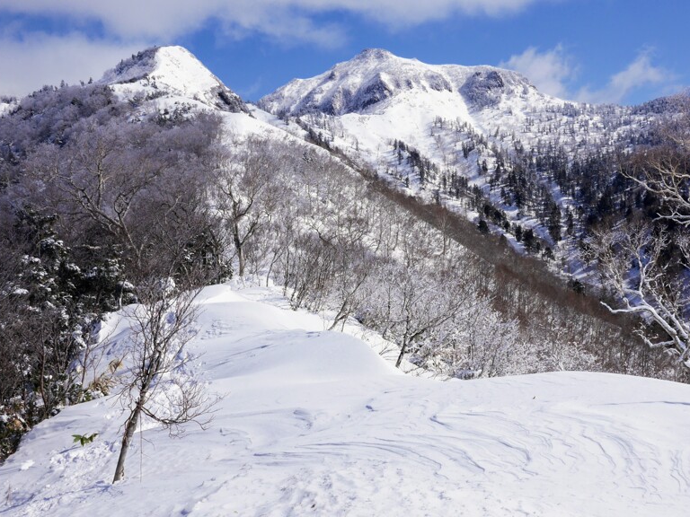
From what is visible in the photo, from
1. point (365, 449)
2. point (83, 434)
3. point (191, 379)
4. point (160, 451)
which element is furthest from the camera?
point (191, 379)

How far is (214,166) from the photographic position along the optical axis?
47269 millimetres

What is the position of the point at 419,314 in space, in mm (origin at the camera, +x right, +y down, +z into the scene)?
(4553, 3409, 24745)

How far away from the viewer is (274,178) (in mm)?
50449

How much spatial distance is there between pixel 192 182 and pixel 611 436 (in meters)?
38.8

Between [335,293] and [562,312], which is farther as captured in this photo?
[562,312]

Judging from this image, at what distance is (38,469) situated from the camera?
8.91m

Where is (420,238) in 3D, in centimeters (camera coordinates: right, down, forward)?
(1103, -290, 5850)

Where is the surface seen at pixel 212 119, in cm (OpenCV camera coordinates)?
(-2295, -2431, 7410)

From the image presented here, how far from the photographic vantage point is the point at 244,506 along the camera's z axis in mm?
4800

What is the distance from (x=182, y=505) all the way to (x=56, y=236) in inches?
912

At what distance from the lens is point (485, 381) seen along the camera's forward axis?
306 inches

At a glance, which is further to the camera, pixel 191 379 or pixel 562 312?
pixel 562 312

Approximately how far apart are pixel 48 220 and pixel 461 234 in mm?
60009

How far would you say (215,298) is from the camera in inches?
855

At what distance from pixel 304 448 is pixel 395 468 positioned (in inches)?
70.0

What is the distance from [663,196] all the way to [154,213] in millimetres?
33695

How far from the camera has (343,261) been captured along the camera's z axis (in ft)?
91.8

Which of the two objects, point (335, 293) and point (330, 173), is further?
point (330, 173)

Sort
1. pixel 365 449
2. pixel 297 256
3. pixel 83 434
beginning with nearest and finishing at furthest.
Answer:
pixel 365 449, pixel 83 434, pixel 297 256

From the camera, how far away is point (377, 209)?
59.5m

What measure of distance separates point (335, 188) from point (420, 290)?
114 feet

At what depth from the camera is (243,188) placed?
31.7 m
